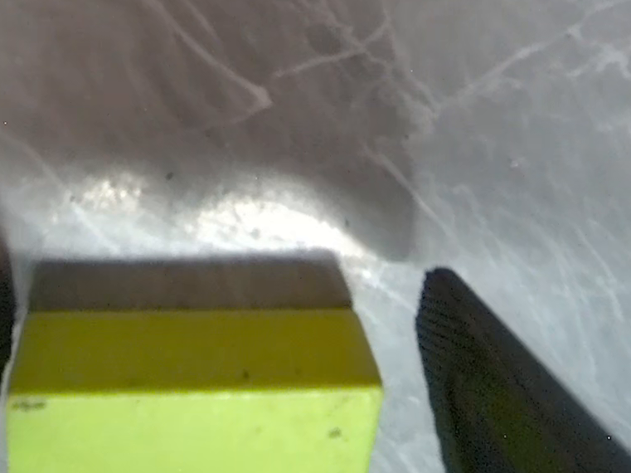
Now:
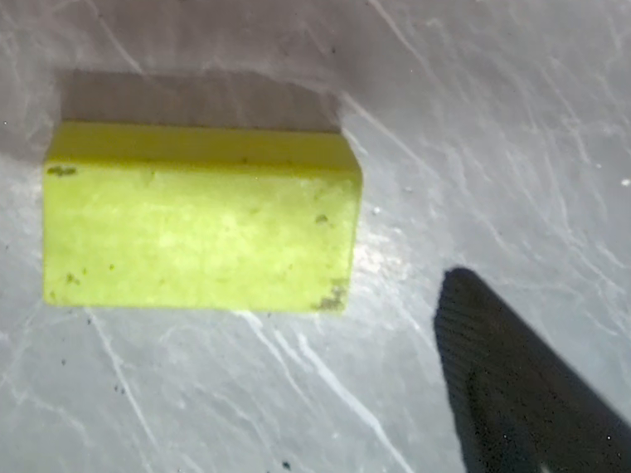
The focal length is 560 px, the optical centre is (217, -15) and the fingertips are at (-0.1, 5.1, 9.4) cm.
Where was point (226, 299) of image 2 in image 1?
out of view
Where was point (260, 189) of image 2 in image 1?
[264, 407]
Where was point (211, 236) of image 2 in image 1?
[206, 458]
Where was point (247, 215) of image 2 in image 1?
[248, 435]
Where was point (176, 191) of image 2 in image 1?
[165, 415]
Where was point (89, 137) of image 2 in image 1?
[60, 344]
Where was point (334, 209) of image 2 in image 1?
[350, 423]
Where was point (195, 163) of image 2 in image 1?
[188, 384]
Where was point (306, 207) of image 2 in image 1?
[317, 422]
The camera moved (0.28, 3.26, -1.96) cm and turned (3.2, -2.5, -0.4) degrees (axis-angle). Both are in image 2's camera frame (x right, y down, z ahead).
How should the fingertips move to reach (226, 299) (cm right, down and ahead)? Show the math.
Same point in image 1: out of view, so can't triangulate
Estimated depth ≈ 10.9 cm
Right of the camera ≈ 0.2 cm
Down from the camera ≈ 5.7 cm
From the fingertips = (right, down, depth) - fingertips = (0.2, 5.7, 10.9) - (-0.1, 5.1, 9.4) = (0.3, 0.6, 1.5) cm
Between the fingers? maybe
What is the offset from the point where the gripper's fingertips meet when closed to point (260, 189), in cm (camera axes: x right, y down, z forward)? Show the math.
Same point in image 1: (264, 407)
Lens distortion: small
Without the rotation = (264, 407) rotated by (-3.2, 2.5, 0.4) degrees = (288, 461)
Parallax in y = 461 - 189 = 272 px
Pixels from centre = 461 - (-15) = 476 px
Depth = (focal length * move down - pixels from centre * move ahead) / parallax = (560 * 3.26 - 476 * (-1.96)) / 272 = (1825.6 - (-932.96)) / 272 = 2758.56 / 272 = 10.1 cm
Right of the camera ≈ 0.8 cm
Down from the camera ≈ 3.4 cm
From the fingertips = (right, down, depth) - fingertips = (0.8, 3.4, 10.1) - (-0.1, 5.1, 9.4) = (0.9, -1.7, 0.7) cm
Between the fingers? maybe
